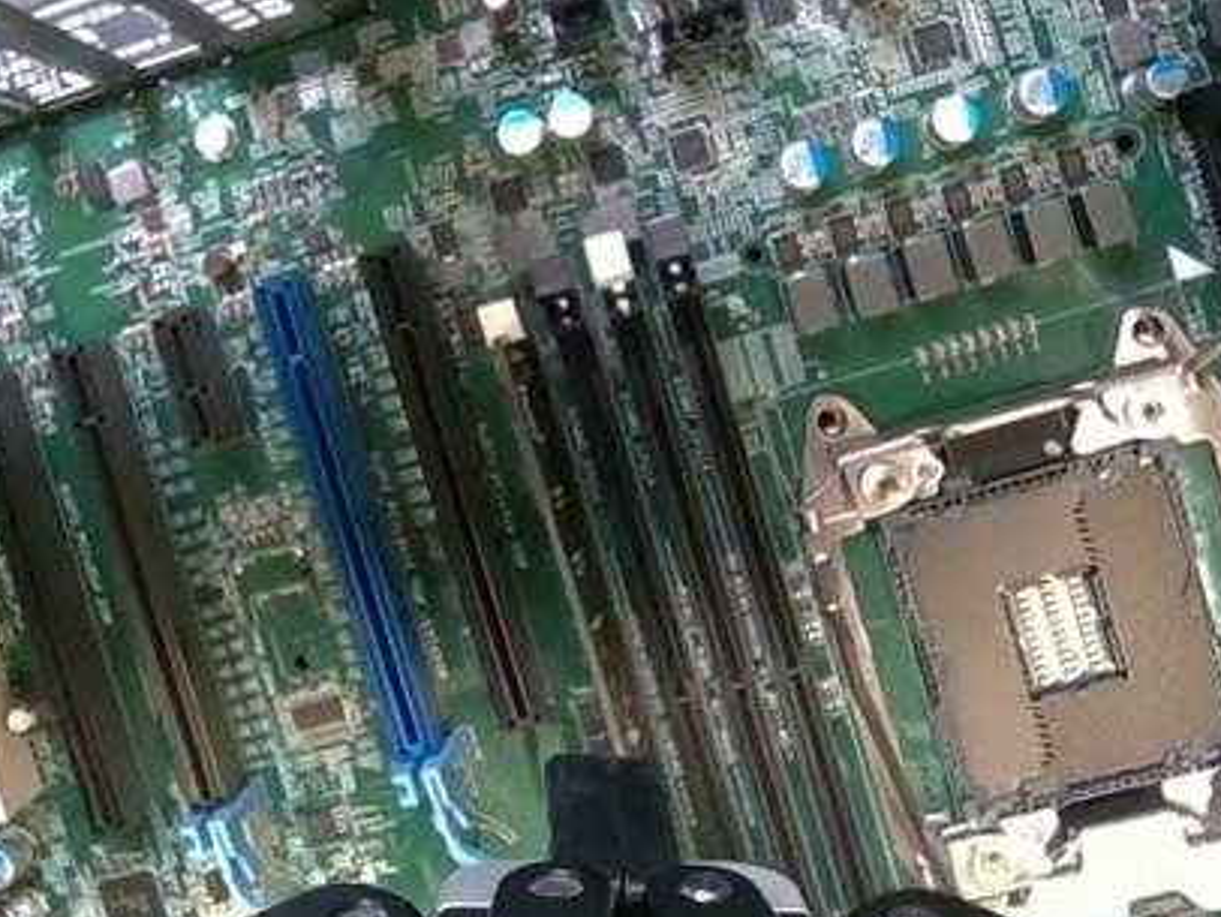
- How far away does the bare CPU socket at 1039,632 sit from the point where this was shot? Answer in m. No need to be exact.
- approx. 0.21 m
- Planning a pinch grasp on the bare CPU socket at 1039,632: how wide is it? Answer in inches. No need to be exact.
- approx. 2 in
